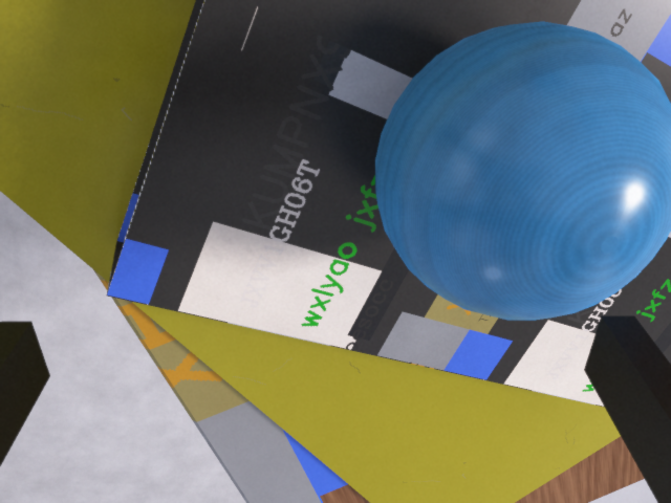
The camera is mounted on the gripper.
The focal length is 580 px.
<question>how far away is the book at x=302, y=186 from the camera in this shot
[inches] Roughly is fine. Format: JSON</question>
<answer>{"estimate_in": 6}</answer>
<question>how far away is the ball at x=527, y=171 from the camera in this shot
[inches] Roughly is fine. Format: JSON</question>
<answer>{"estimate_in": 4}</answer>
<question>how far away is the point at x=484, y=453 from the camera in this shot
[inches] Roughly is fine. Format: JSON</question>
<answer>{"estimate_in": 11}</answer>
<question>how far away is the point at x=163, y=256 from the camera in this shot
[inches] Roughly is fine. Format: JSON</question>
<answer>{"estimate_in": 6}</answer>
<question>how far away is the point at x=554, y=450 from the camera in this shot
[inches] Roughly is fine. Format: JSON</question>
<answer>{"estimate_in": 12}</answer>
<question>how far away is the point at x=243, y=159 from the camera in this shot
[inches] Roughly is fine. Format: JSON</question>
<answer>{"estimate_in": 6}</answer>
